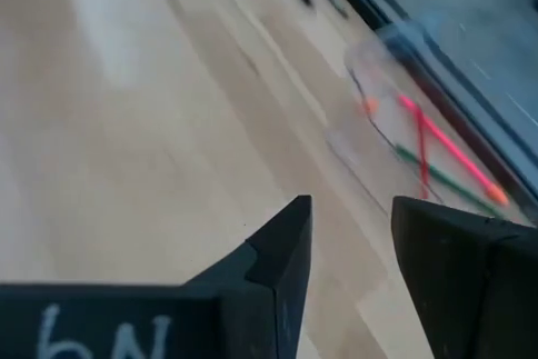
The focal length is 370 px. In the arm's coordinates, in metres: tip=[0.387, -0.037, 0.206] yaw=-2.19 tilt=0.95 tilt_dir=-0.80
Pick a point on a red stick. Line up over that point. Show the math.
Red stick: at (492, 191)
Where the gripper would land: (265, 324)
Offset right in the image: about 0.249 m
Offset up in the image: about 0.149 m
Image right, in the arm's axes = (cos(yaw), sin(yaw)) = (cos(-2.19), sin(-2.19)) = (-0.580, -0.814)
Image up, in the arm's axes = (-sin(yaw), cos(yaw)) = (0.814, -0.580)
Move = offset right * image right + offset up * image up = 0.249 * (-0.580, -0.814) + 0.149 * (0.814, -0.580) = (-0.023, -0.289) m
Target = tip + move = (0.387, -0.037) + (-0.023, -0.289) = (0.364, -0.326) m
Length of the move = sqrt((-0.023)^2 + (-0.289)^2) = 0.290 m
Lined up to begin with (within 0.02 m)? 0.290 >= 0.02, so no
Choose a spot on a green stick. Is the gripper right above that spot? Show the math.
Green stick: at (407, 155)
Where the gripper would land: (265, 324)
Offset right in the image: about 0.145 m
Offset up in the image: about 0.182 m
Image right, in the arm's axes = (cos(yaw), sin(yaw)) = (cos(-2.19), sin(-2.19)) = (-0.580, -0.814)
Image up, in the arm's axes = (-sin(yaw), cos(yaw)) = (0.814, -0.580)
Move = offset right * image right + offset up * image up = 0.145 * (-0.580, -0.814) + 0.182 * (0.814, -0.580) = (0.064, -0.224) m
Target = tip + move = (0.387, -0.037) + (0.064, -0.224) = (0.451, -0.261) m
Length of the move = sqrt(0.064^2 + (-0.224)^2) = 0.233 m
Lined up (within 0.02 m)? 0.233 >= 0.02, so no
